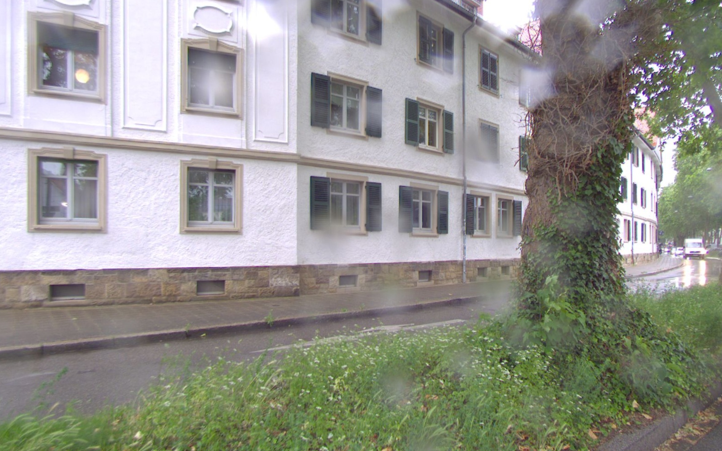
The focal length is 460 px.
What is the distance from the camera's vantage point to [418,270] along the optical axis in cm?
1579

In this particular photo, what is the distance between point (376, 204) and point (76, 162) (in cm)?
810

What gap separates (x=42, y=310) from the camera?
10.5 m

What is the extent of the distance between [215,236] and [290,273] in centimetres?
218

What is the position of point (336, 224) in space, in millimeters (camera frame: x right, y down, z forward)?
(-744, -25, 14119)

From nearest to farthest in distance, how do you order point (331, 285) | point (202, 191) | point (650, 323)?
point (650, 323) → point (202, 191) → point (331, 285)

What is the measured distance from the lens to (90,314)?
9.70 meters

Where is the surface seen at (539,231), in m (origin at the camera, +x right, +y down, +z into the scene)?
(1.93, 0.06, 4.86)

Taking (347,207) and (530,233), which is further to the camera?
(347,207)

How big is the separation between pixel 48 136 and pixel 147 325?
5.38 m

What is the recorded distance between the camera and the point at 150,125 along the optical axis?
38.3 feet

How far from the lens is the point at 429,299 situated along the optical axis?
1221cm

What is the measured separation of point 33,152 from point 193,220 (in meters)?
3.64

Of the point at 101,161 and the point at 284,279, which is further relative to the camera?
the point at 284,279

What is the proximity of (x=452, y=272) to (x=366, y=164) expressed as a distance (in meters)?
5.40

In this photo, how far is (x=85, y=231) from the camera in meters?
11.0

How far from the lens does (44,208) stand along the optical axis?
37.0 ft

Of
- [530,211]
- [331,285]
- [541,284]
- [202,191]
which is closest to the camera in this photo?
[541,284]

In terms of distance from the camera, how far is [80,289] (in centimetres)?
1107

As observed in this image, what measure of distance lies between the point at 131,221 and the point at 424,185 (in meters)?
9.25

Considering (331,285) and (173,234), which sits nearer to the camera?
(173,234)

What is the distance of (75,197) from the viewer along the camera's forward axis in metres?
11.5

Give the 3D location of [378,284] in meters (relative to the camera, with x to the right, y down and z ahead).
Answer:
(0.58, 1.83, 14.63)
